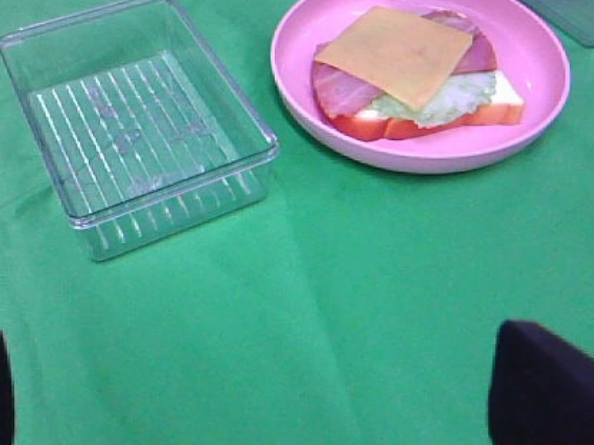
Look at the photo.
In the photo, the cheese at <400, 52> is found to the right of the gripper.
The distance between the camera and the cheese at <400, 52> comes out to 0.509 m.
